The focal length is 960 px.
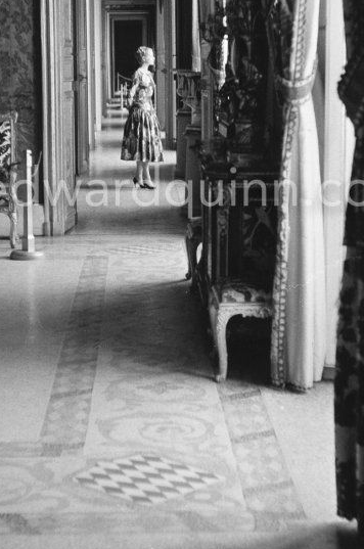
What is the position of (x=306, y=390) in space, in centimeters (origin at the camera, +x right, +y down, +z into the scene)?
(57, 53, 446)

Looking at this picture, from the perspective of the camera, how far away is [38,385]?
4.53m

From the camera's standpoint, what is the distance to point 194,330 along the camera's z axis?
18.0 ft

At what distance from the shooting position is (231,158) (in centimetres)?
485

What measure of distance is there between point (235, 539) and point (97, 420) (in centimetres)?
121

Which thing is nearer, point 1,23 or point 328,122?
point 328,122

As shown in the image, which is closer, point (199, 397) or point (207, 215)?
point (199, 397)

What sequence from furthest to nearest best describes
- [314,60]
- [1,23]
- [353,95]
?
[1,23] > [314,60] > [353,95]

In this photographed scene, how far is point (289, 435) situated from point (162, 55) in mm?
13097

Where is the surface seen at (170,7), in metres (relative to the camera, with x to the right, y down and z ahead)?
(-0.17, -3.96, 14.04)

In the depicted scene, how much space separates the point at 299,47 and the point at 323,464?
5.89 feet

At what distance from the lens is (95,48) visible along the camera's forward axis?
18400mm

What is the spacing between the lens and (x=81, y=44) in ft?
37.1

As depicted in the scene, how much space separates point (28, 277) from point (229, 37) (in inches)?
98.6

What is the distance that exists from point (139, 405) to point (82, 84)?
7.83 m

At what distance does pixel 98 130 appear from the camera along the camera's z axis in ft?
66.2

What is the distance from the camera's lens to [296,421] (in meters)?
4.08

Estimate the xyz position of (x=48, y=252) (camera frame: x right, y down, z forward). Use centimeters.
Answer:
(-107, -18, 765)

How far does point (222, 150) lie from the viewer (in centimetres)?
512

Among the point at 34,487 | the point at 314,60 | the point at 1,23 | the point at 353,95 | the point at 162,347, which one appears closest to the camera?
the point at 353,95

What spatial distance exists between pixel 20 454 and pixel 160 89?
44.9ft

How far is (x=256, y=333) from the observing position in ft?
16.6

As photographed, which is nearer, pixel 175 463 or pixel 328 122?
pixel 175 463
